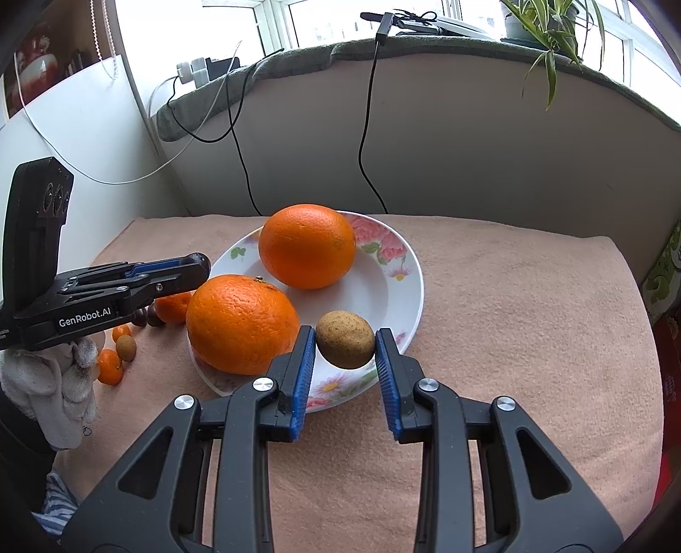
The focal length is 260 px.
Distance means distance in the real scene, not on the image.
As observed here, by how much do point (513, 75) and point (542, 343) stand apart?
0.318m

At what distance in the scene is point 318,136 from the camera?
361mm

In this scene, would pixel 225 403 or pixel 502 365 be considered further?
pixel 502 365

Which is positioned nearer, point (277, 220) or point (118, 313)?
point (118, 313)

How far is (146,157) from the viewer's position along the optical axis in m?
0.440

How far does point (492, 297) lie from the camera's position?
0.180 meters

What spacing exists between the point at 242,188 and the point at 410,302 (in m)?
0.433

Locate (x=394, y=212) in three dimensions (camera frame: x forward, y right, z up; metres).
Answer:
(0.420, 0.086, 0.092)

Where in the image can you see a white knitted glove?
(55, 383)

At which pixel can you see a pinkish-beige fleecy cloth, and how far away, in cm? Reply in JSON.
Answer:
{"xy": [510, 319], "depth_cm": 16.3}

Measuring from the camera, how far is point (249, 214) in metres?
0.520

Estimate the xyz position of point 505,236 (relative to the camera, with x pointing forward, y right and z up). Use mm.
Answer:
(221, 160, 31)

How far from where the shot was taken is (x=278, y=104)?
33.4 cm

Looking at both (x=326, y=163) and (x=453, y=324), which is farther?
(x=326, y=163)

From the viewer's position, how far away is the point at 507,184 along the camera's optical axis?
324 millimetres

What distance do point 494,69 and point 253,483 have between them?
0.406 m

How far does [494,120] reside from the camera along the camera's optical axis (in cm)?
26.7

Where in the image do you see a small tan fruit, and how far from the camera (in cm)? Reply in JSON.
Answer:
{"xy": [126, 348], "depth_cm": 18.8}

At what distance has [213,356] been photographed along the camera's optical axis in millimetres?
127

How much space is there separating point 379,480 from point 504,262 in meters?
0.196
